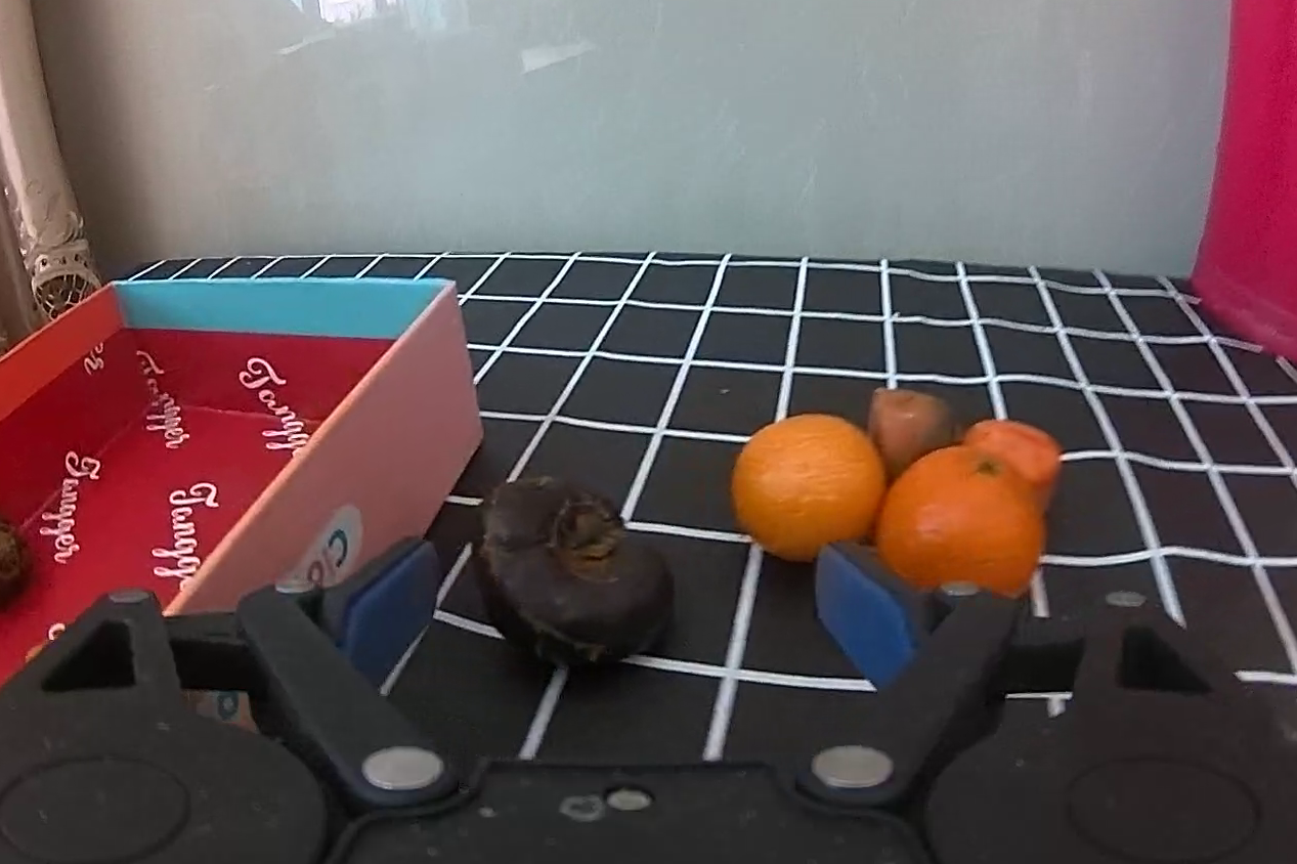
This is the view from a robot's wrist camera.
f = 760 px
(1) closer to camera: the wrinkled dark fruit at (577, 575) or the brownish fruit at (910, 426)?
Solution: The wrinkled dark fruit
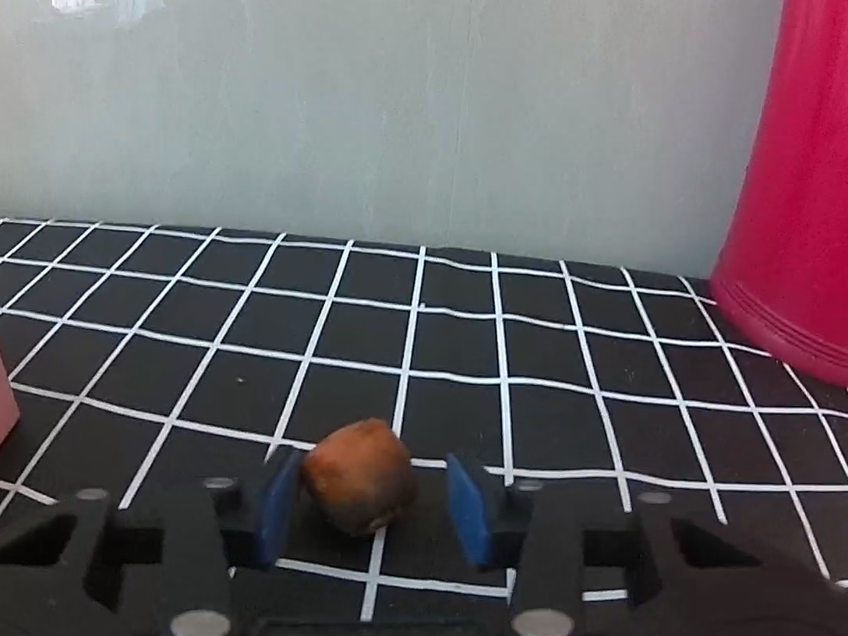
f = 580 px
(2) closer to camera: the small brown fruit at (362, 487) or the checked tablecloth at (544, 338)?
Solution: The small brown fruit
